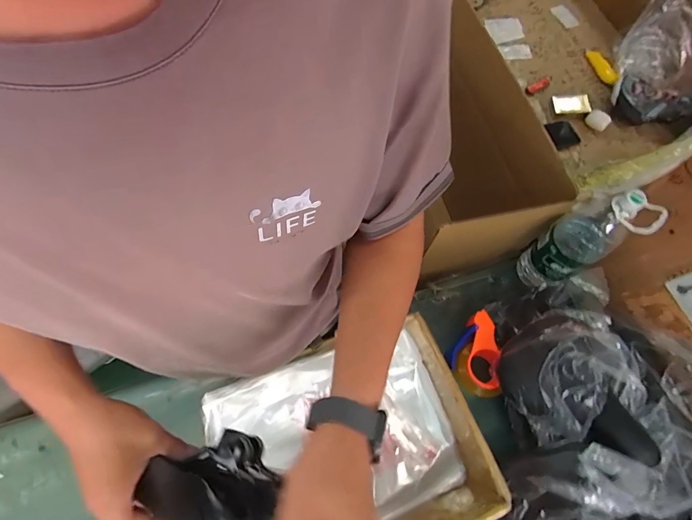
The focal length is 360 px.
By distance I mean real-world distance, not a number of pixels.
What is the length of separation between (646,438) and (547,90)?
33.61 inches

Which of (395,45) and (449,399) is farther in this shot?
(449,399)

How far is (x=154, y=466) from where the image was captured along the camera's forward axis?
14.39 inches

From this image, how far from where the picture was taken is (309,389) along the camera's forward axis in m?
0.683

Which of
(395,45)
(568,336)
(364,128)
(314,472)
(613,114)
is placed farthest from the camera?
(613,114)

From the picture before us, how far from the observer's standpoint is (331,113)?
0.213 metres

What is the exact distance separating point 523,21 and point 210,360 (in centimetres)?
128.6

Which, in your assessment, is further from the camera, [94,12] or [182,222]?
[182,222]

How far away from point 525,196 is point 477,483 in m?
0.591

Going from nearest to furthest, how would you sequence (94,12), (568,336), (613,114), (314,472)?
(94,12), (314,472), (568,336), (613,114)

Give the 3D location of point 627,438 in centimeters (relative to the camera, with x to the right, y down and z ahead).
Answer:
(40.3, 25.6, 51.7)

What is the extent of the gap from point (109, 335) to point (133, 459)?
0.485ft

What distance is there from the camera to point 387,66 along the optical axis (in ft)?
0.699

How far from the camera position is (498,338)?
756mm

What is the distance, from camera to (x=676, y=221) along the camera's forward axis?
613 millimetres

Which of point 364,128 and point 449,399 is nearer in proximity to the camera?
point 364,128

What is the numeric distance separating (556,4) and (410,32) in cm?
122.5

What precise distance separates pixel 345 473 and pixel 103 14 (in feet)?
1.000

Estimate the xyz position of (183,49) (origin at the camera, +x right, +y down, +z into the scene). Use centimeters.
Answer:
(-6.9, -9.0, 15.4)

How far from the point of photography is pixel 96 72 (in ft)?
0.479

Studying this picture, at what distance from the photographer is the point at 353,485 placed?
0.271 m

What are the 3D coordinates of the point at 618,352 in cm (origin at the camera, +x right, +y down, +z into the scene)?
(44.1, 14.9, 58.3)

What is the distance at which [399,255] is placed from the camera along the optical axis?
37.1 centimetres
